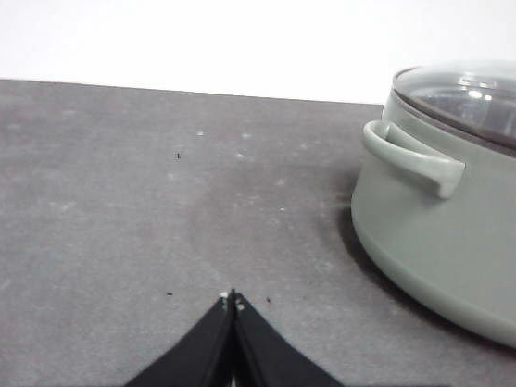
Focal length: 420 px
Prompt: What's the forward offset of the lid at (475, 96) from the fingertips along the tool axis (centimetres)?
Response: 28.2cm

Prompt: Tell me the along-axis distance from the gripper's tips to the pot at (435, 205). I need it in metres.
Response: 0.138m

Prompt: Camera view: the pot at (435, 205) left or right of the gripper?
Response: right

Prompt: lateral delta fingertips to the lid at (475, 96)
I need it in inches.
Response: 8.7in right

